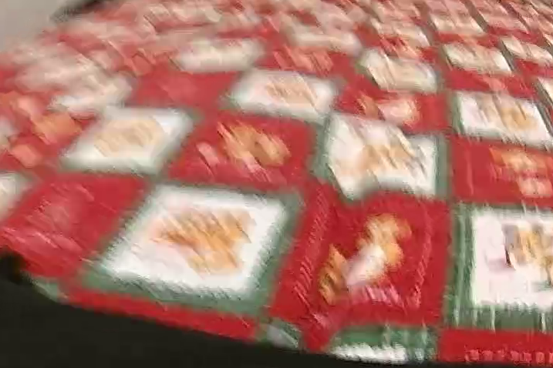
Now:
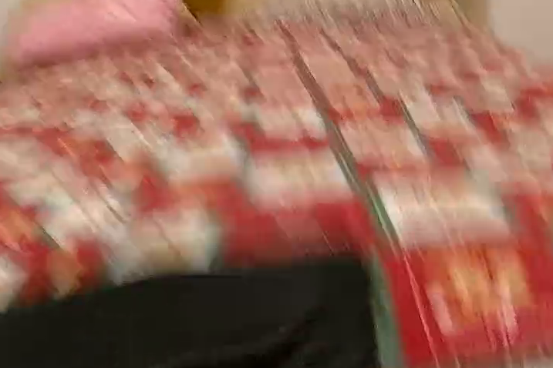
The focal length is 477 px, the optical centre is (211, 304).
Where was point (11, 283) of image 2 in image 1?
[285, 244]
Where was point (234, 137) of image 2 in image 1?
[532, 106]
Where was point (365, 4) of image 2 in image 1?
out of view
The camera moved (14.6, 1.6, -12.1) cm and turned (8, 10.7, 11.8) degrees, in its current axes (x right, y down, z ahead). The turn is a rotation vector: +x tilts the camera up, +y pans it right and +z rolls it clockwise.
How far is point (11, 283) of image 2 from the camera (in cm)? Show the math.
Same point in image 1: (285, 244)
Lens distortion: too large to triangulate
Estimated depth ≈ 34.9 cm
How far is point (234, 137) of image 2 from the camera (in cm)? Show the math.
Same point in image 1: (532, 106)
Lens distortion: too large to triangulate
Estimated depth ≈ 49.0 cm
